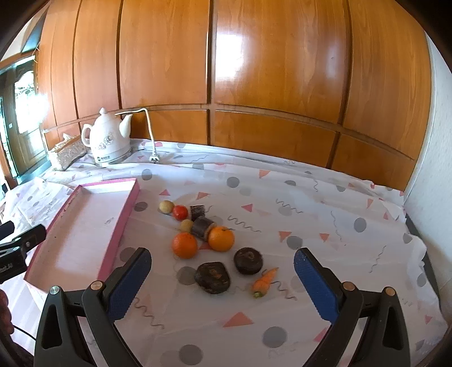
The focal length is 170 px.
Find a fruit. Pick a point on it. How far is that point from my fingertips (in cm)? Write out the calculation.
Where the fingertips would meet: at (223, 244), depth ≈ 12.9 cm
Fruit: at (184, 246), depth ≈ 23.3 cm
Ahead = object depth − fingertip depth = 23.3 − 12.9 = 10.4 cm
Right of the fingertips ≈ -5.4 cm
Down from the fingertips ≈ 3.3 cm
Straight-line distance = √(ahead² + right² + down²) = √(10.4² + (-5.4)² + 3.3²) = 12.2 cm
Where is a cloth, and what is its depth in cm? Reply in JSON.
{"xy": [280, 205], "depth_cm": 36.1}
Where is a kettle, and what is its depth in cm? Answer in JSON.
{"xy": [109, 142], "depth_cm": 45.5}
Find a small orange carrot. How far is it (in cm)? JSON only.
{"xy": [261, 286], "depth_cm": 19.8}
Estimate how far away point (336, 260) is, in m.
0.240
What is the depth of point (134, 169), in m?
0.416
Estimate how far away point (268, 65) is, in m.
0.354
